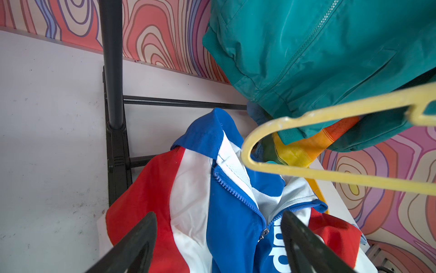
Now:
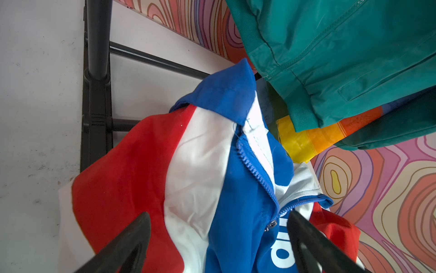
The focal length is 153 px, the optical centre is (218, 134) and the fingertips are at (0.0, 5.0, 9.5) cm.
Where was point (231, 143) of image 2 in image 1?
[210, 172]
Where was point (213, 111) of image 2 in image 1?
[195, 151]
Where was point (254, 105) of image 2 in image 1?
[223, 143]
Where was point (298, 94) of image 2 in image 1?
[283, 111]
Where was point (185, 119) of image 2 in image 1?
[179, 157]
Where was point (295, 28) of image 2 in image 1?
[266, 61]
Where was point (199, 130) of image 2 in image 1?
[189, 165]
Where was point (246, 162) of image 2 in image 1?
[223, 184]
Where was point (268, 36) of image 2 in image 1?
[245, 70]
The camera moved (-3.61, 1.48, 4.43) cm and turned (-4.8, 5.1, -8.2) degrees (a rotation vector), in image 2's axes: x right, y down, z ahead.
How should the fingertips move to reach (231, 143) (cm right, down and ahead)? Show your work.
Same point in image 1: (210, 172)
Lens distortion: small
Without the rotation = (210, 172) rotated by (4.8, -5.1, 8.2) degrees = (192, 157)
Shift in x = 192 - 231 = -39 px
Pixels from centre = 192 - 218 = -26 px
Depth = (focal length * move right - pixels from centre * move ahead) / shift = (153 * (-3.61) - (-26) * 4.43) / (-39) = (-552.33 - (-115.18)) / (-39) = -437.15 / (-39) = 11.2 cm
Right of the camera = (x - centre x) * depth / focal length = (231 - 218) * 11.2 / 153 = 1.0 cm
Down from the camera = (y - centre y) * depth / focal length = (143 - 134) * 11.2 / 153 = 0.7 cm
Offset = (right, down, depth) - fingertips = (1.0, 0.7, 11.2) - (0.0, 5.0, 9.5) = (1.0, -4.3, 1.7) cm
If I closed now, would that point be between the fingertips? no
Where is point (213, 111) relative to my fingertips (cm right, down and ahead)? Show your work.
Same point in image 1: (195, 151)
Lens distortion: small
Without the rotation = (195, 151) rotated by (4.8, -5.1, 8.2) degrees = (180, 134)
Shift in x = 180 - 213 = -33 px
Pixels from centre = 180 - 218 = -38 px
Depth = (focal length * move right - pixels from centre * move ahead) / shift = (153 * (-3.61) - (-38) * 4.43) / (-33) = (-552.33 - (-168.34)) / (-33) = -383.99 / (-33) = 11.6 cm
Right of the camera = (x - centre x) * depth / focal length = (213 - 218) * 11.6 / 153 = -0.4 cm
Down from the camera = (y - centre y) * depth / focal length = (111 - 134) * 11.6 / 153 = -1.7 cm
Offset = (right, down, depth) - fingertips = (-0.4, -1.7, 11.6) - (0.0, 5.0, 9.5) = (-0.4, -6.7, 2.1) cm
If I closed now, would that point be between the fingertips? no
